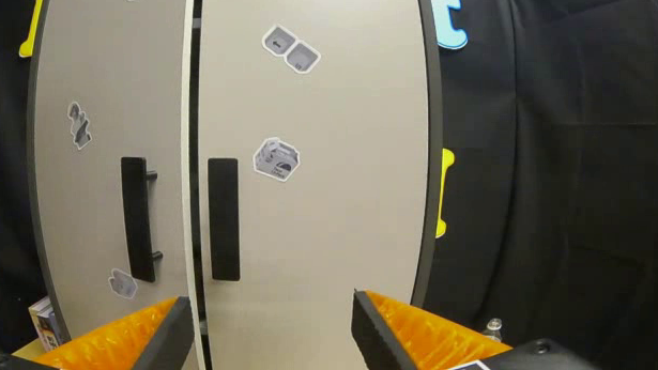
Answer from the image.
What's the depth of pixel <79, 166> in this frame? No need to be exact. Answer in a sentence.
Seen from the camera, pixel <79, 166> lies at a depth of 33 centimeters.
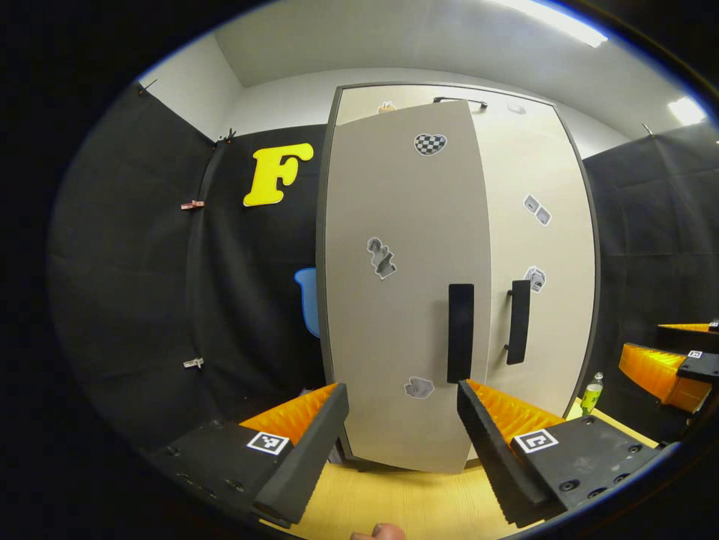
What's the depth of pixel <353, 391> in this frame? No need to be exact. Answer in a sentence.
Seen from the camera, pixel <353, 391> lies at a depth of 38 centimeters.
